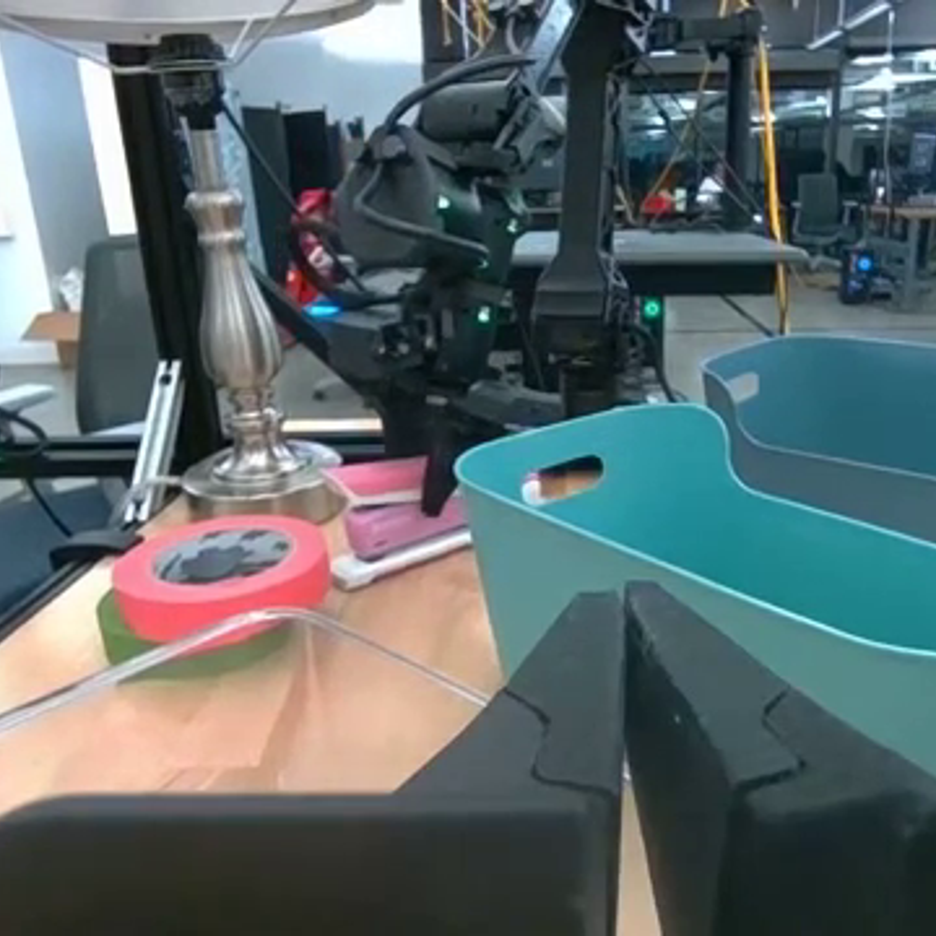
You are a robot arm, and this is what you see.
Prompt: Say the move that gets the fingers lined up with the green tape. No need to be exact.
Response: Shift it 19 cm to the left and 20 cm down.

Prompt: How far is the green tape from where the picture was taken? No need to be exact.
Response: I'd estimate 46 cm.

